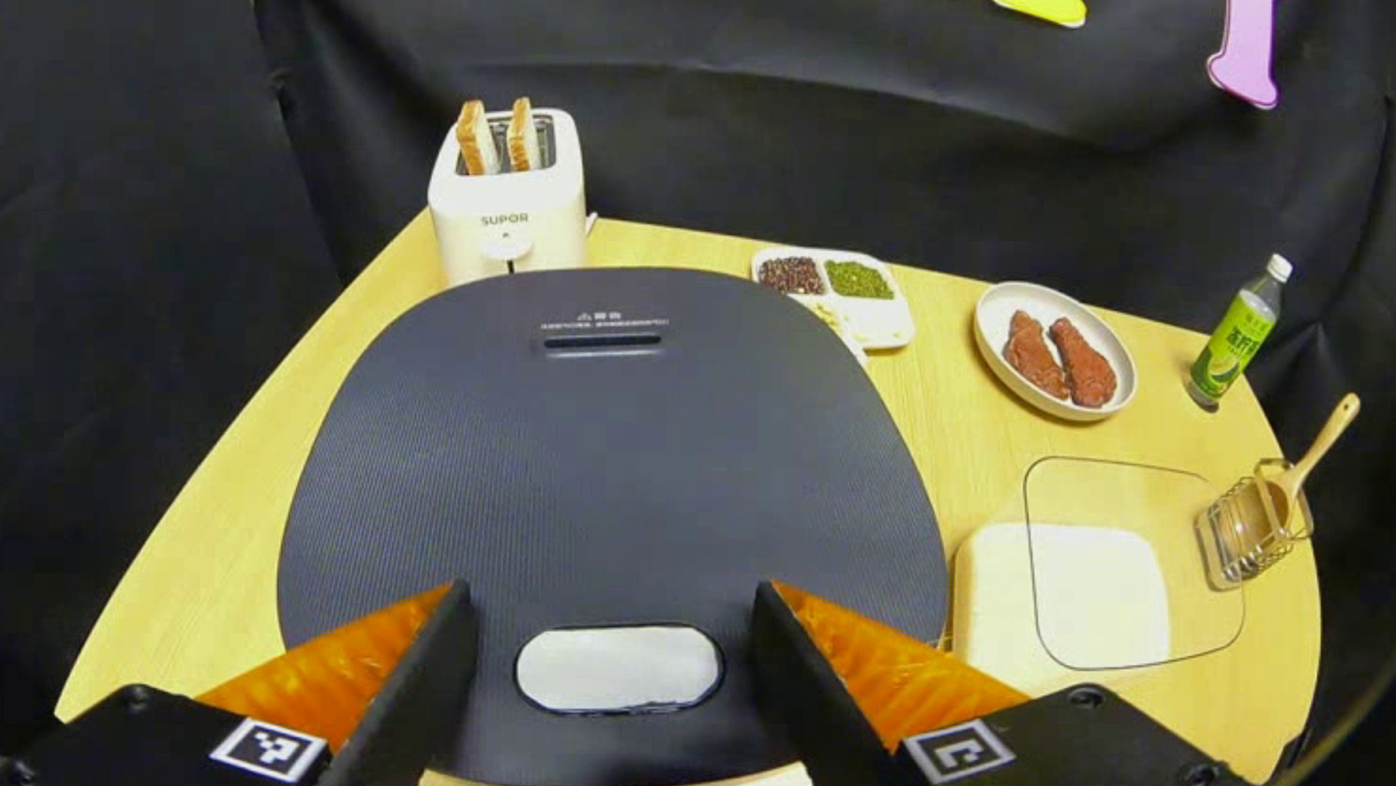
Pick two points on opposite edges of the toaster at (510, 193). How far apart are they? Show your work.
Actual size ≈ 11.8 cm
Edge pixels: (428, 206), (583, 183)
Apparent size = sqrt((583 - 428)^2 + (206 - 183)^2) = 157 px
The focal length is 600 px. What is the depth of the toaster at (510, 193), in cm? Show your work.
Distance = focal length * actual size / apparent size = 600 * 11.8 / 157 = 45.1 cm
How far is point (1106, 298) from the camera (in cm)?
69.2
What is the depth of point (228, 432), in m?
0.45
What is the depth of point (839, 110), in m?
0.62
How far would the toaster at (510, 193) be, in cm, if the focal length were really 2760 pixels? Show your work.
Distance = focal length * actual size / apparent size = 2760 * 11.8 / 157 = 207.4 cm
